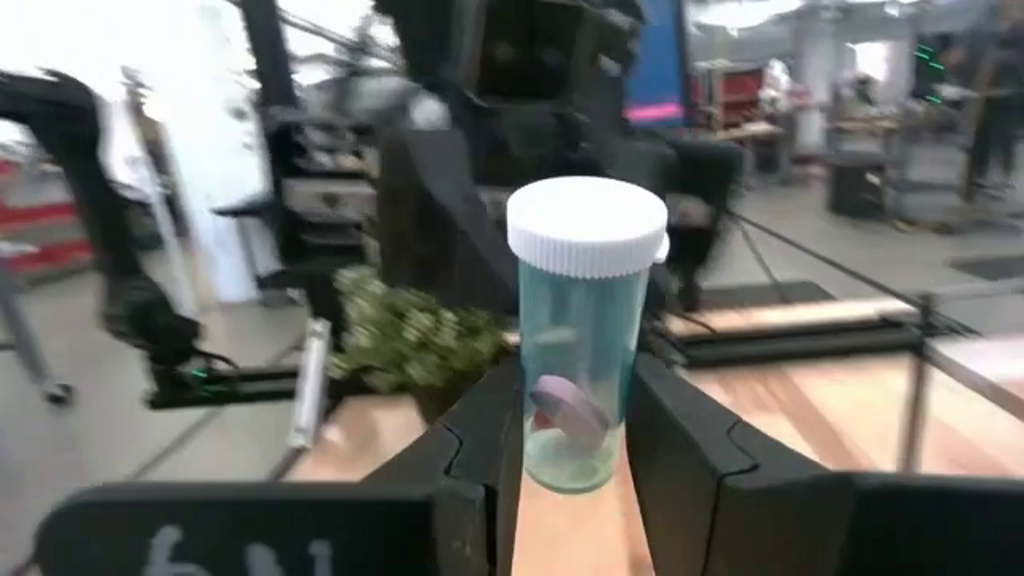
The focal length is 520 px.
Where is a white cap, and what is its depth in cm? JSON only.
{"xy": [588, 223], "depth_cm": 7.9}
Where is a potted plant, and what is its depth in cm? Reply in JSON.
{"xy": [421, 349], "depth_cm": 47.2}
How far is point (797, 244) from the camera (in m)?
4.01
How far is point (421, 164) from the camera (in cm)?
17.4
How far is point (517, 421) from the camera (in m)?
0.09
